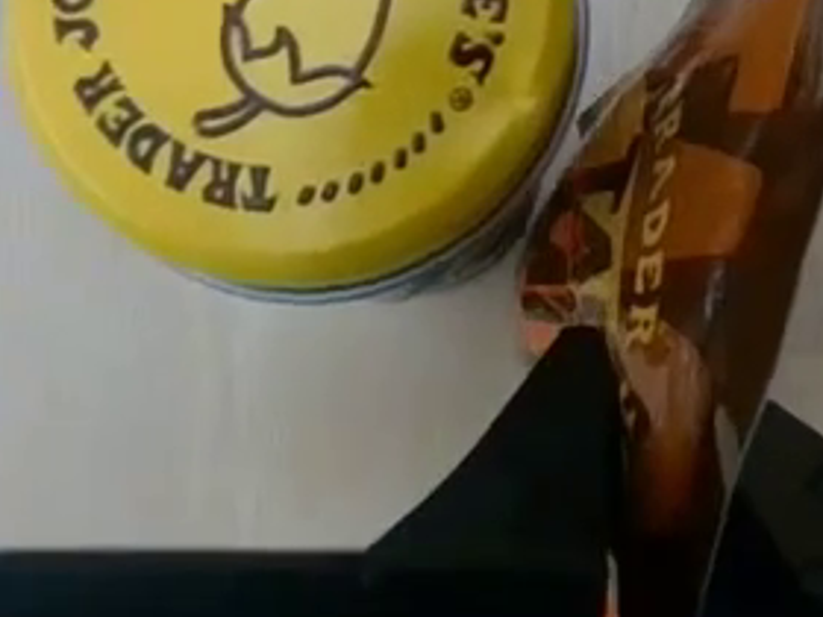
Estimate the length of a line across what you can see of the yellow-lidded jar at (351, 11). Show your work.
Real span ≈ 4.7 cm
Opposite edges: (7, 11), (577, 11)
Span in the image = 577 - 7 = 570 px
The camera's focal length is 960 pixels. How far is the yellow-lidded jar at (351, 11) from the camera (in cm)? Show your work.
Depth = focal length * real span / span in the image = 960 * 4.7 / 570 = 7.9 cm
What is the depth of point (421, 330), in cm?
17.9
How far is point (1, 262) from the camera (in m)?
0.179
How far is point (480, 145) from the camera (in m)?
0.076
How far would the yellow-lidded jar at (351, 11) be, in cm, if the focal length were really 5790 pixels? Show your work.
Depth = focal length * real span / span in the image = 5790 * 4.7 / 570 = 47.7 cm
